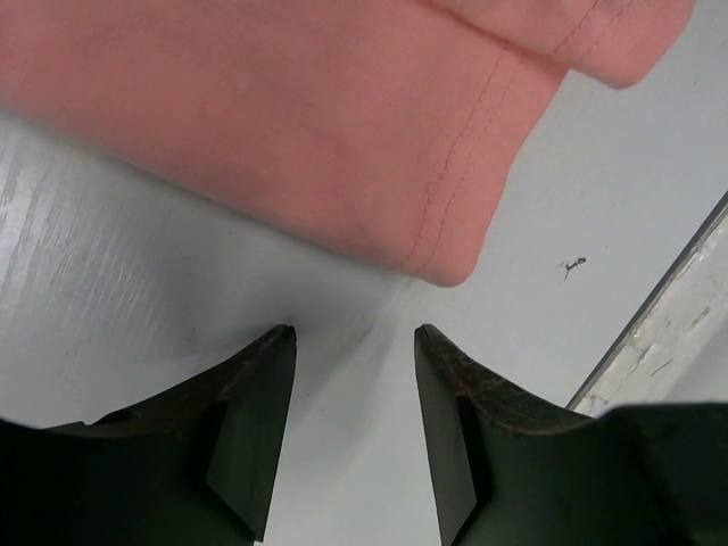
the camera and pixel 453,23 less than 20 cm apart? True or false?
true
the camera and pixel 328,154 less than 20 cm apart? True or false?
true
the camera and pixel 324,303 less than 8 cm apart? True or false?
false
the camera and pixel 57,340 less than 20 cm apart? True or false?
true
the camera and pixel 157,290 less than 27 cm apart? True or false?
true
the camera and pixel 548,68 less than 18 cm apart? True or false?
true
